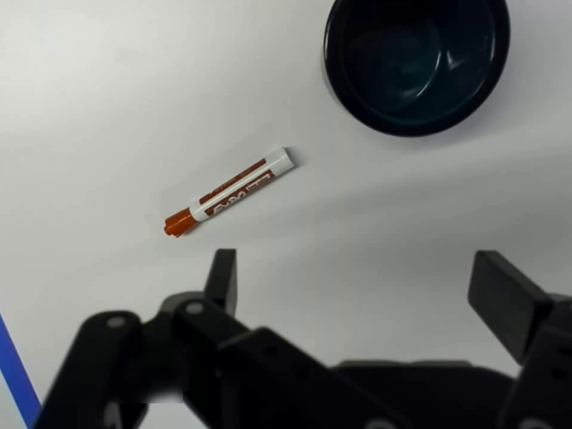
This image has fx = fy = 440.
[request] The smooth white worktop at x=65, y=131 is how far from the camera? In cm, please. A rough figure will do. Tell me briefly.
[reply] 35cm from the camera.
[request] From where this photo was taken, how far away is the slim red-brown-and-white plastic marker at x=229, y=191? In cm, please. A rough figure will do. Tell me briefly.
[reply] Roughly 36cm from the viewpoint.
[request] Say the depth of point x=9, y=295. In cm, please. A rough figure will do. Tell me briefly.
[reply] 39cm, roughly.
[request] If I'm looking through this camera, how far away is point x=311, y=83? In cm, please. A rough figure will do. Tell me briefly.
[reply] Somewhere near 34cm.
